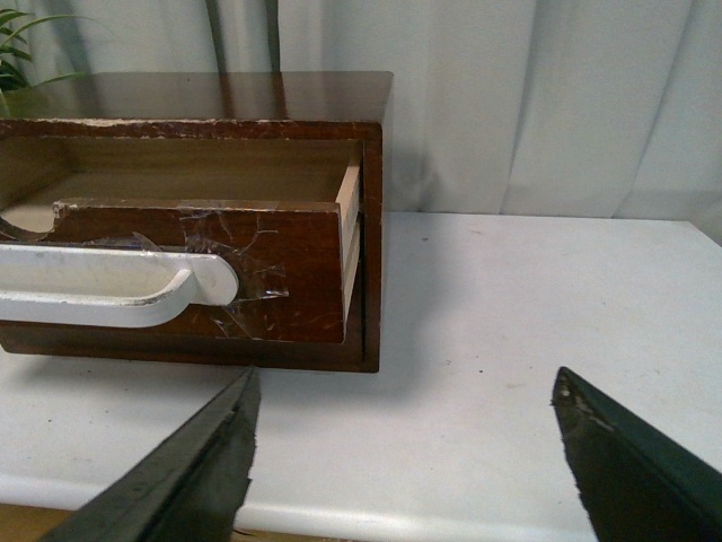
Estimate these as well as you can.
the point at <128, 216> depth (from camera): 21.8 cm.
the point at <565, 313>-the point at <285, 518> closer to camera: The point at <285, 518>.
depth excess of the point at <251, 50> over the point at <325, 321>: 31.9 cm.
